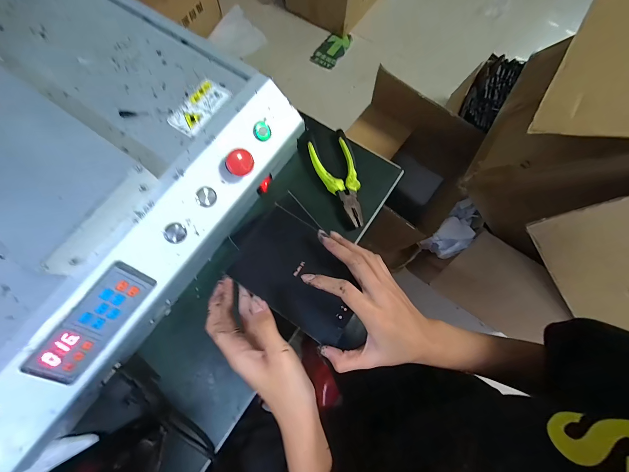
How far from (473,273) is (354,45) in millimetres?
1377

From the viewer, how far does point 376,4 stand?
1479 millimetres

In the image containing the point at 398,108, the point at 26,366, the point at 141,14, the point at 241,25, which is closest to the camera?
the point at 26,366

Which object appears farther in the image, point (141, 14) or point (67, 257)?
point (141, 14)

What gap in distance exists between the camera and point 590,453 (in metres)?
0.170

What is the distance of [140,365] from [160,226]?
0.192 m

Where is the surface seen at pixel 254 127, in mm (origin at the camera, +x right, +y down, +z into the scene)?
(-68, -124, 308)

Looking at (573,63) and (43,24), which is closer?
(43,24)

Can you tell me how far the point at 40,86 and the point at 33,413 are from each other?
33.9 centimetres

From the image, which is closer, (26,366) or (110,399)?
(26,366)

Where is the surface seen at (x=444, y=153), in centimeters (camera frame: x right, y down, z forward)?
(36.7, -23.2, 76.3)

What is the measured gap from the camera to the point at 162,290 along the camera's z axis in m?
0.284

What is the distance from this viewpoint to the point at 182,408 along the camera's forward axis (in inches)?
12.89

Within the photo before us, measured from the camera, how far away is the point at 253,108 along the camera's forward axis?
1.001ft

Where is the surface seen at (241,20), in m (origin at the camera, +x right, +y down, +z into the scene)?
(-0.380, -1.126, 1.406)

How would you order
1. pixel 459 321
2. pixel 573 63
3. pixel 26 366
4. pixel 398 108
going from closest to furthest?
pixel 26 366, pixel 573 63, pixel 398 108, pixel 459 321

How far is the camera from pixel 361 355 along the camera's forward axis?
0.890ft

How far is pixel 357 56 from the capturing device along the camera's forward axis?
1.444 metres

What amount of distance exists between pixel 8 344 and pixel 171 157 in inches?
8.48

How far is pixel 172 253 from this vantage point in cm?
28.4

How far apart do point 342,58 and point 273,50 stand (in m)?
0.373

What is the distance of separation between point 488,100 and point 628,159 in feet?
2.412

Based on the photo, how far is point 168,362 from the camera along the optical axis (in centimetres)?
34.2
